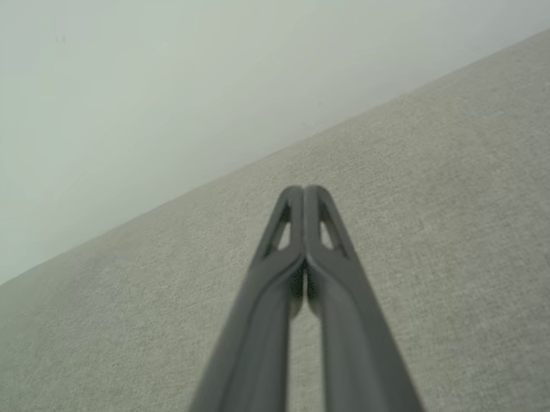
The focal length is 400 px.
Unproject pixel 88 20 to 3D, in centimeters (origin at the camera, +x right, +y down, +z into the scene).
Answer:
(-28.2, -28.1, 59.7)

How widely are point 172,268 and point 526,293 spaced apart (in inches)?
11.47

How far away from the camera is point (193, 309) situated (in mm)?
321

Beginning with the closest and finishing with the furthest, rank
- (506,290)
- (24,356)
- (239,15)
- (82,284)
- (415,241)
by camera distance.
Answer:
(506,290) → (415,241) → (24,356) → (82,284) → (239,15)

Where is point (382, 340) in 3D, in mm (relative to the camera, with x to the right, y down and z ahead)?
(17, 21, 62)

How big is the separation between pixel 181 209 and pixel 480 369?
1.265 feet

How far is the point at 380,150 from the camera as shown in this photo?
0.355m

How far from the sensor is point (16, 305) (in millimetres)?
531

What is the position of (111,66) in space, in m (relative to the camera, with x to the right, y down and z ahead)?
(-0.260, -0.222, 0.636)

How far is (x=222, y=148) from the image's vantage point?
0.701 meters

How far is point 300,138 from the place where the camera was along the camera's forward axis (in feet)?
2.195

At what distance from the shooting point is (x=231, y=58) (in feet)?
1.992

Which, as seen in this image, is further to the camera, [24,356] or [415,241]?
[24,356]

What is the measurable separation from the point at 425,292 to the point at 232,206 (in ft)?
0.802

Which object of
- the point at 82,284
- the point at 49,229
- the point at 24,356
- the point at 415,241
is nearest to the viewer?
the point at 415,241

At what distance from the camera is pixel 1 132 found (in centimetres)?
73.3

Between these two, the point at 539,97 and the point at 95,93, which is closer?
the point at 539,97

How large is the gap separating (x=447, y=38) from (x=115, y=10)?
49.2 centimetres

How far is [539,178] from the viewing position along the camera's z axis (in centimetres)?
23.9

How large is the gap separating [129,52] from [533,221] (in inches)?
23.65

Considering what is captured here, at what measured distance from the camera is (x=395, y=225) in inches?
10.68

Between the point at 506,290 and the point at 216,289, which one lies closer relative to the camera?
the point at 506,290

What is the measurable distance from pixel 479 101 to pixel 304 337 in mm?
254
